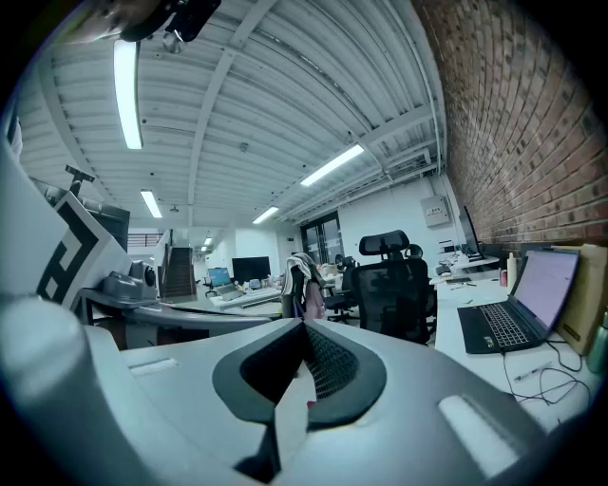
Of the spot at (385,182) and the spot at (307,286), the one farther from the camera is the spot at (385,182).
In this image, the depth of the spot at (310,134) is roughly 1.75 meters.
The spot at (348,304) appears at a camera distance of 1.97 meters.
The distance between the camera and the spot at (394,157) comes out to 2.21 meters.
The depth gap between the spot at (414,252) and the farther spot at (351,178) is 1.55 meters.
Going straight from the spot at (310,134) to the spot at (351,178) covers 1.44 meters.
